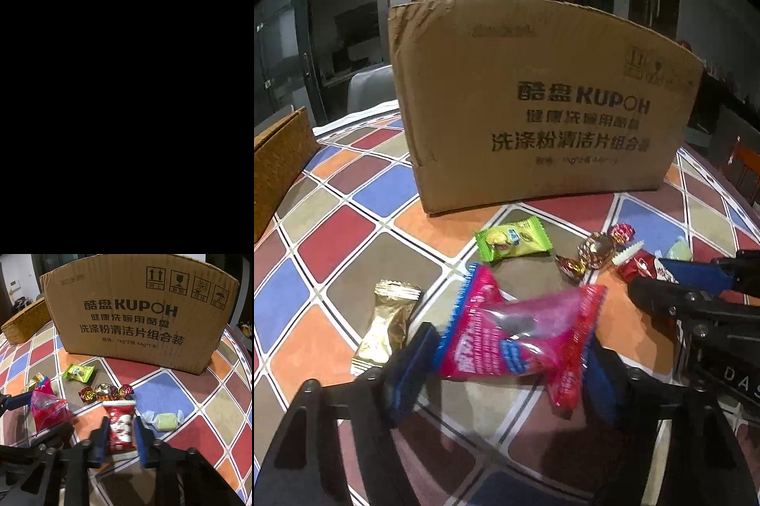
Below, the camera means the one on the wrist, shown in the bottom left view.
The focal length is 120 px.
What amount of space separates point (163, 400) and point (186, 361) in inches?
2.45

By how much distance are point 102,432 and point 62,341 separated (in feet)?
0.530

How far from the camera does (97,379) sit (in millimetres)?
162

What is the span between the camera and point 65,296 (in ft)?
0.342

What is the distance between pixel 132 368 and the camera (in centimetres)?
17.1

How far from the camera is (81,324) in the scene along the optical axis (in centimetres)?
13.8

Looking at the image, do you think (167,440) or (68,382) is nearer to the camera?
(167,440)

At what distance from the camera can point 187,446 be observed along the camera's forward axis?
0.104 metres

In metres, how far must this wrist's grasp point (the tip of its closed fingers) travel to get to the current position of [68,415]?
0.066

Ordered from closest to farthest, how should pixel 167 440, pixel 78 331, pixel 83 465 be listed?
pixel 83 465 < pixel 167 440 < pixel 78 331

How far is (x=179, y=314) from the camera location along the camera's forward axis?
98 mm

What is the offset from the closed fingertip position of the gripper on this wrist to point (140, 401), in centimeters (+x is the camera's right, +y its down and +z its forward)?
(2.1, -1.9, 1.3)

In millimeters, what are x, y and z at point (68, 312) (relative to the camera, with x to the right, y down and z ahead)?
(-72, -88, 124)

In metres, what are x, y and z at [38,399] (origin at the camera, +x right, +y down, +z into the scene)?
(-0.096, 0.020, 0.105)

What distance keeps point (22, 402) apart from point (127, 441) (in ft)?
0.481

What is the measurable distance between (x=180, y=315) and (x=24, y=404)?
0.220 meters

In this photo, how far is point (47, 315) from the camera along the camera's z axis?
317 mm

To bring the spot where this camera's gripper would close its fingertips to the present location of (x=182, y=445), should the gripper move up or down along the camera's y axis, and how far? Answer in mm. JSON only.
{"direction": "down", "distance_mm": 25}

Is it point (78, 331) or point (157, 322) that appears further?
point (78, 331)

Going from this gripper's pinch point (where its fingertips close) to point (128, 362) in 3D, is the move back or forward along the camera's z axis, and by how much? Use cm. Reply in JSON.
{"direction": "forward", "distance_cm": 5.1}

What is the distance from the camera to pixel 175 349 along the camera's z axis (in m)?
0.136

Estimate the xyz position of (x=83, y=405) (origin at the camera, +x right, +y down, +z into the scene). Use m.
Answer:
(-0.052, 0.031, 0.138)

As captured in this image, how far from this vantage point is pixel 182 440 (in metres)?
0.109

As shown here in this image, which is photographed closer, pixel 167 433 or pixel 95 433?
pixel 95 433

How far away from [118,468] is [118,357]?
0.483 feet

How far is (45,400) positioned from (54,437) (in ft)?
0.138

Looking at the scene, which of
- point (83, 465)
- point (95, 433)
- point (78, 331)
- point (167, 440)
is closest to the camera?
point (83, 465)
